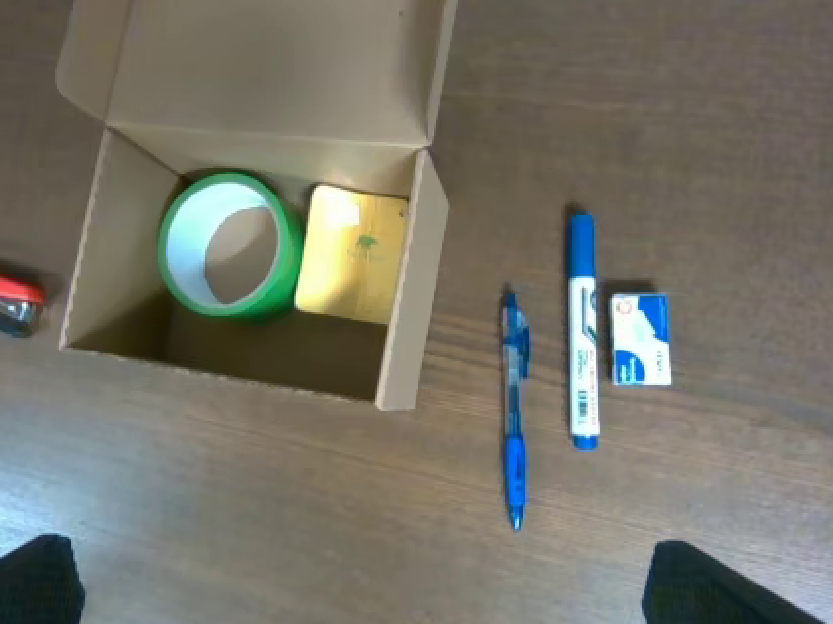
Question: Sideways, where's the tape roll at (224, 196) compared to the fingertips?
1: left by 9.5 cm
2: right by 9.5 cm
Answer: 1

Question: How deep is the blue pen at (514, 316) relative to the fingertips, in the gripper's pointing direction?
1: 29.2 cm
2: 15.0 cm
Answer: 1

Question: How much more must the gripper move forward for its fingers to be level with the tape roll at (224, 196)?
1: 105.4 cm
2: 183.7 cm
3: 34.7 cm
4: 60.5 cm
Answer: 3

Question: Say whether the arm needs to shift left or right to align with the blue pen at (514, 316).
1: right
2: left
Answer: 1

